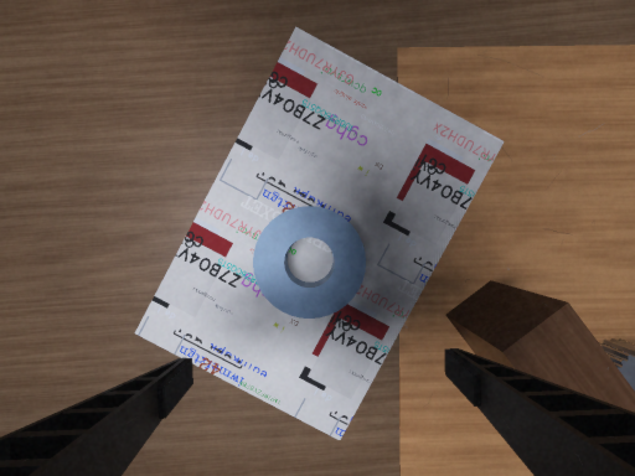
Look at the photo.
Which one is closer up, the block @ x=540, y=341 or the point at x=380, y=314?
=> block @ x=540, y=341
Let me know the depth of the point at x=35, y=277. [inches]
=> 8.1
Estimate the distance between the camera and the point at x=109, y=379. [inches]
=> 8.2
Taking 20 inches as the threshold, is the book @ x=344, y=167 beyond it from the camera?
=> No.
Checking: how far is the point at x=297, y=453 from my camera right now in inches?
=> 8.3
